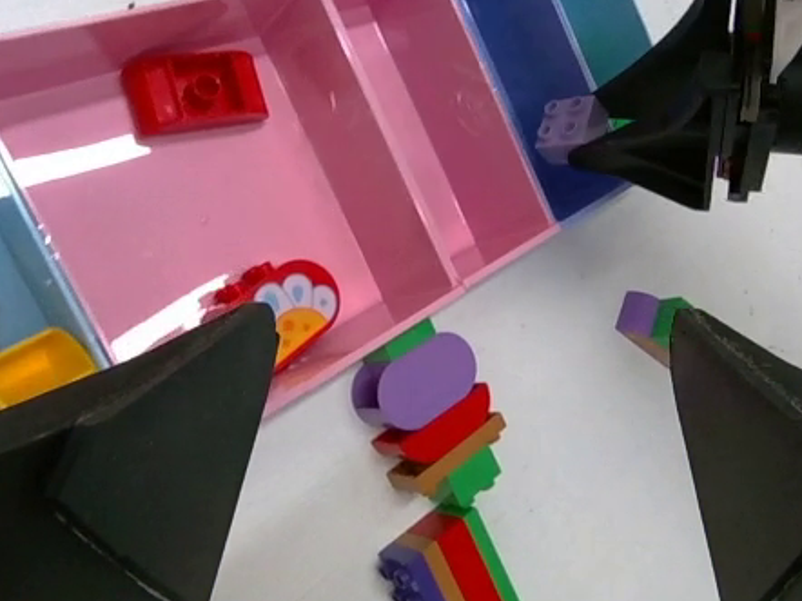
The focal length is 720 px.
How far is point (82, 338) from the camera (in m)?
0.254
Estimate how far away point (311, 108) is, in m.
0.373
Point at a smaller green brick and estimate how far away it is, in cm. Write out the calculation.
Location: (478, 472)
Endpoints: (445, 502), (495, 459)
Size in the image = √((495 − 445)² + (502 − 459)²) = 66 px
Real size ≈ 3.5 cm
Depth = focal length × real size ÷ size in the image = 720 × 3.5 ÷ 66 = 38.2 cm
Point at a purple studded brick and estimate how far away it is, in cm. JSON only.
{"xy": [639, 307], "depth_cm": 51.3}
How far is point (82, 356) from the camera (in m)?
0.258
